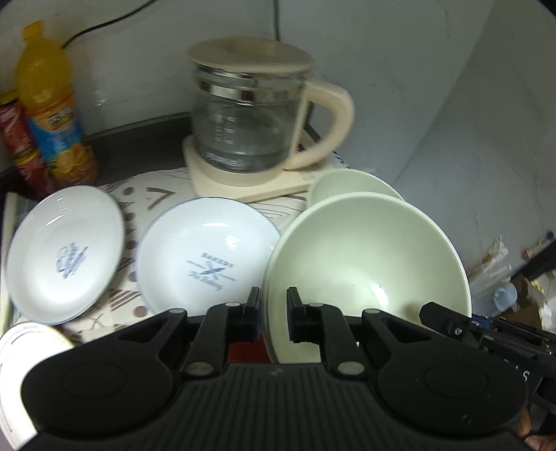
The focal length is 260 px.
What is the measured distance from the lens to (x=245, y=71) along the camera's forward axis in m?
0.219

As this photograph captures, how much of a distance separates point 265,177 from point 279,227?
2.83 inches

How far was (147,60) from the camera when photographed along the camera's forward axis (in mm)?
298

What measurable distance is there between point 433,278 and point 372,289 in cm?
5.4

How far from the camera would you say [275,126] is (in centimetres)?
29.1

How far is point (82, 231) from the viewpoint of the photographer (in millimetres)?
290

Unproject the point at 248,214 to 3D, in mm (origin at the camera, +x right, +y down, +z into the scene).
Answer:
(-35, -21, 327)

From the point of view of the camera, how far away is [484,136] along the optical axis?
1.895 feet

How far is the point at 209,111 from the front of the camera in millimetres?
268

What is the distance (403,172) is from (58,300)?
1.140 meters

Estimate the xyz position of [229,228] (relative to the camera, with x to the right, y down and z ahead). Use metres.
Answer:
(-0.058, -0.004, 0.328)

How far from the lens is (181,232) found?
1.018 feet

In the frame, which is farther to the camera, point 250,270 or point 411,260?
point 250,270

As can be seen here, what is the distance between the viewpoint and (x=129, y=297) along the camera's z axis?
26.5cm

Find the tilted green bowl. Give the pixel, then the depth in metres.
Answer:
(365,257), 0.204 metres

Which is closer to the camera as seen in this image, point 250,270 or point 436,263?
point 436,263

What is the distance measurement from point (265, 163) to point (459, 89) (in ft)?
2.553

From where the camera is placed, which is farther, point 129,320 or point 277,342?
point 129,320
